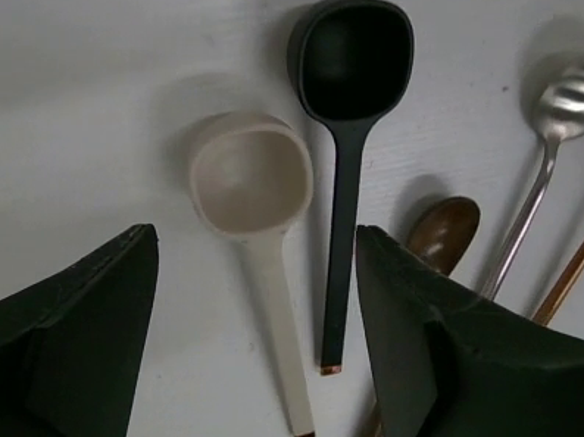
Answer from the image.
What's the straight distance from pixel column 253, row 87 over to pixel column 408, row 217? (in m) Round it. 0.10
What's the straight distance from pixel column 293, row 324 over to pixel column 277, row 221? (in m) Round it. 0.07
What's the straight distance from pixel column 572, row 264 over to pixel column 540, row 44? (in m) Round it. 0.12
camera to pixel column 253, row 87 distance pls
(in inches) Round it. 9
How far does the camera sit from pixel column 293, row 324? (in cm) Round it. 27
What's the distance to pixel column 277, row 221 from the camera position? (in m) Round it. 0.22
